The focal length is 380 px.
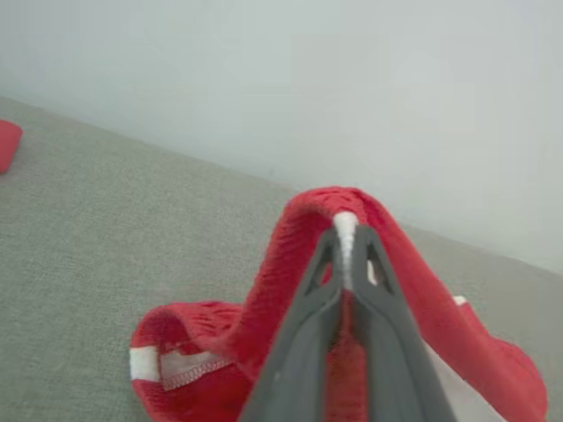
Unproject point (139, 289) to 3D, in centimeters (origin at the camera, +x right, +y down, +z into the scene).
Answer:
(-9.4, 5.3, 26.4)

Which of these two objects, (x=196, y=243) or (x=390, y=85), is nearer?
(x=196, y=243)

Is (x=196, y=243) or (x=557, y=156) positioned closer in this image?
(x=196, y=243)

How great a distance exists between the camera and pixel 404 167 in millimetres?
607

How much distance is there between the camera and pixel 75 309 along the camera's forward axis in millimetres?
239

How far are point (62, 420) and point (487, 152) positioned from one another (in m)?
0.640

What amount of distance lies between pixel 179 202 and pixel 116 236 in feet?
0.238

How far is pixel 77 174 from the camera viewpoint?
13.37 inches

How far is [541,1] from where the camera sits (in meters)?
0.472

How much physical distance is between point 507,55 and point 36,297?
2.023ft

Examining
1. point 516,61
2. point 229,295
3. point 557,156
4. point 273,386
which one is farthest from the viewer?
point 557,156

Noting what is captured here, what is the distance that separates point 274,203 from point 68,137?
0.204 metres

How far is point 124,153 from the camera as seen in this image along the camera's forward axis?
0.396 metres

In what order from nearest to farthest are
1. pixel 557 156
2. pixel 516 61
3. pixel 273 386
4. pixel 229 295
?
pixel 273 386 < pixel 229 295 < pixel 516 61 < pixel 557 156

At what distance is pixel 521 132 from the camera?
1.880 feet

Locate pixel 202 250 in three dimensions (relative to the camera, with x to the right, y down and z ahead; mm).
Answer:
(-63, 32, 315)

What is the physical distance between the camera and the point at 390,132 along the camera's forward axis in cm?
57.6

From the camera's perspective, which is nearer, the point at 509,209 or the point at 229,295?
the point at 229,295

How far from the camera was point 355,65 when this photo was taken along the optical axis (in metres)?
0.524

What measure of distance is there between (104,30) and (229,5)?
0.159 m

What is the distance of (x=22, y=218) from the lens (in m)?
0.281

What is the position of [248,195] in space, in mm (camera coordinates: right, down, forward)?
(-33, -16, 413)

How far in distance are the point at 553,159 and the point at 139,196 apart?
66.0 centimetres
